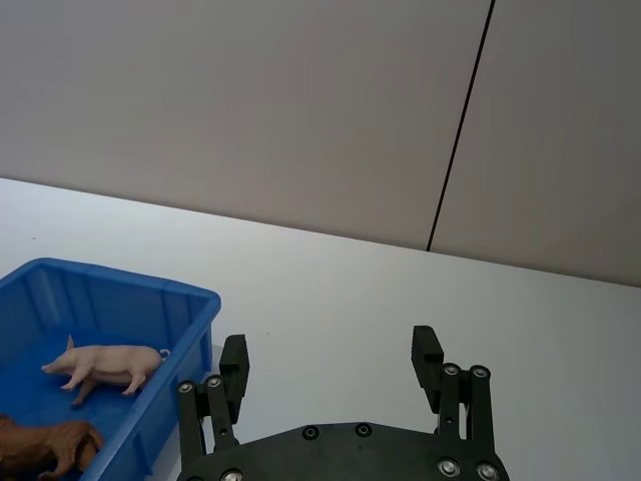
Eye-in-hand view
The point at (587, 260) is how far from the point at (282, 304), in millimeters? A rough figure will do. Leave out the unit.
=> 402
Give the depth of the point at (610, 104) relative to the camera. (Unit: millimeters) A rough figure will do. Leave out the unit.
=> 420
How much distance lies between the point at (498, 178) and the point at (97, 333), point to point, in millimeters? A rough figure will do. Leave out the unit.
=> 473
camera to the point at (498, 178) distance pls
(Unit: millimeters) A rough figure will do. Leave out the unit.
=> 485
